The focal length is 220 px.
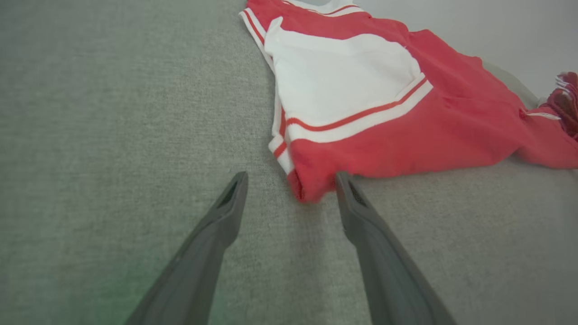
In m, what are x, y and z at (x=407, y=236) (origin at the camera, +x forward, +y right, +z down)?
(0.128, 0.070, 0.038)

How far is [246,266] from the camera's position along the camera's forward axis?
0.312 ft

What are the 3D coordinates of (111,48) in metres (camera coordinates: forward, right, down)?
(0.130, -0.110, -0.077)

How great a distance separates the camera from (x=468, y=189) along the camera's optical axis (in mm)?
168

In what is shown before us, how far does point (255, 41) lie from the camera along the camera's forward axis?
177mm

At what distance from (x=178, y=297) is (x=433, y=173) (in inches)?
7.04

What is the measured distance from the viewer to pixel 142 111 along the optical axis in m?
0.11

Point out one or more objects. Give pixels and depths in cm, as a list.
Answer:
- white sleeve [343,81]: 17.0 cm

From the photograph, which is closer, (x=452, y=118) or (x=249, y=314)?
(x=249, y=314)

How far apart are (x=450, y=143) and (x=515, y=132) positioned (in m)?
0.10

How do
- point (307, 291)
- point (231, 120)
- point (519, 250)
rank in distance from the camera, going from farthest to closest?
1. point (519, 250)
2. point (231, 120)
3. point (307, 291)

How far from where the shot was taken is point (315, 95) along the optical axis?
152 millimetres

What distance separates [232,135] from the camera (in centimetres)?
12.2

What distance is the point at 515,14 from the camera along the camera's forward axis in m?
0.51

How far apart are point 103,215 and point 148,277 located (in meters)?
0.03

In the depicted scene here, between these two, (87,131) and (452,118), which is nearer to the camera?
(87,131)

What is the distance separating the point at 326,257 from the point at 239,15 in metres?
0.21

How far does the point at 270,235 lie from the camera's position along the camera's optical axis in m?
0.10
